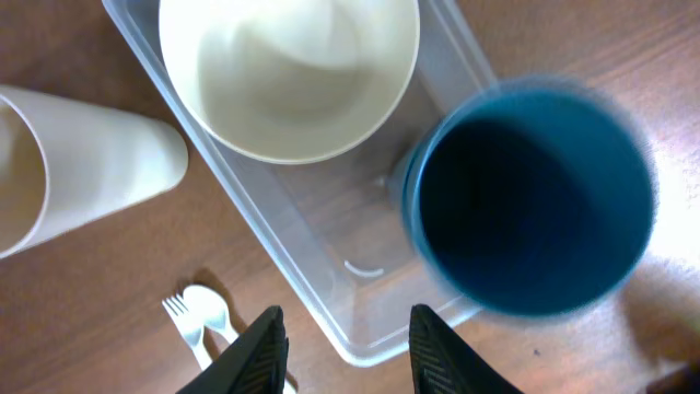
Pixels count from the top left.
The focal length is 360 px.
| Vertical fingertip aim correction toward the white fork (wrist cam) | Down. |
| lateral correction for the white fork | Left. |
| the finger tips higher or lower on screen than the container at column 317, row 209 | Lower. |
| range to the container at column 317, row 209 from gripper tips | 24.8 centimetres. |
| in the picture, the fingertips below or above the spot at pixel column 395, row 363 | Above. |
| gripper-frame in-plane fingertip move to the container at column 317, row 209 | Left 3.2 centimetres / down 8.8 centimetres. |
